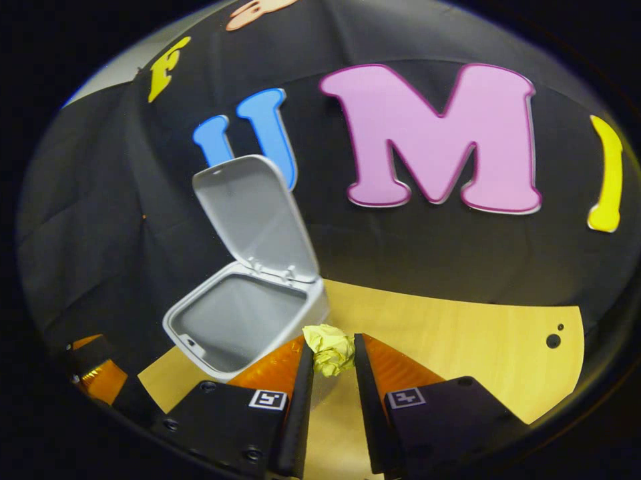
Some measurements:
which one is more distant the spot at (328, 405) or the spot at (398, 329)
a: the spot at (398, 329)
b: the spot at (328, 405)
a
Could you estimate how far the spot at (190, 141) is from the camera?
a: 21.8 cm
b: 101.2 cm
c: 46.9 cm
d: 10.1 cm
c
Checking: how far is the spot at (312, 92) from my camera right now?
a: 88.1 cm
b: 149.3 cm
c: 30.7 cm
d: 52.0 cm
c
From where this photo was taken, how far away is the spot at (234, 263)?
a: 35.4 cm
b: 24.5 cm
a
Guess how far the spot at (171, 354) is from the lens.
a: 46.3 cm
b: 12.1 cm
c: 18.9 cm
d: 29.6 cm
a
